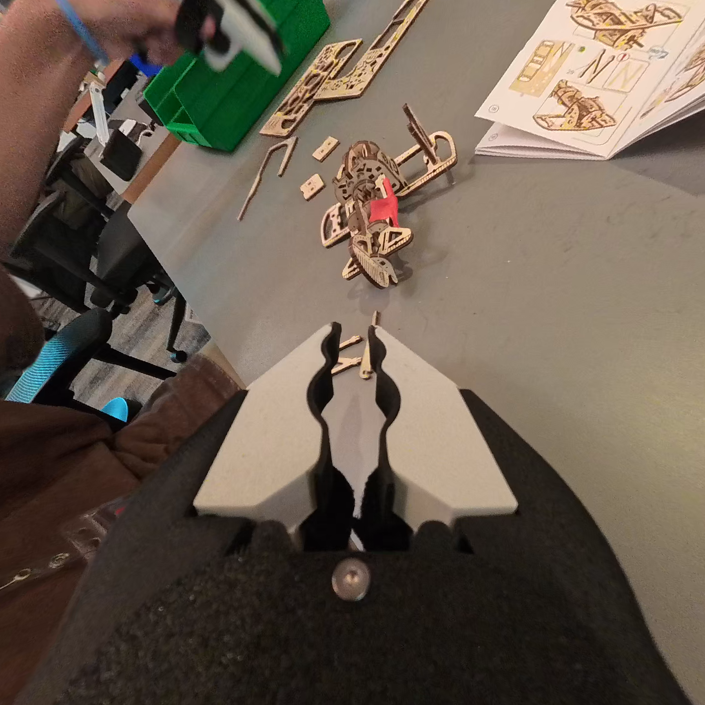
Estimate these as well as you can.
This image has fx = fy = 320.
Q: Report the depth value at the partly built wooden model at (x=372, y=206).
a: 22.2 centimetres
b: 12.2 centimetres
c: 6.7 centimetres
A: a: 22.2 centimetres
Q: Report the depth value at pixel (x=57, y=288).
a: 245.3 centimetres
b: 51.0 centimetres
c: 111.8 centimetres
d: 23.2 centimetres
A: c: 111.8 centimetres
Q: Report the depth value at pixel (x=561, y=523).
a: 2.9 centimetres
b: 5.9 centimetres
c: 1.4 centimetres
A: b: 5.9 centimetres
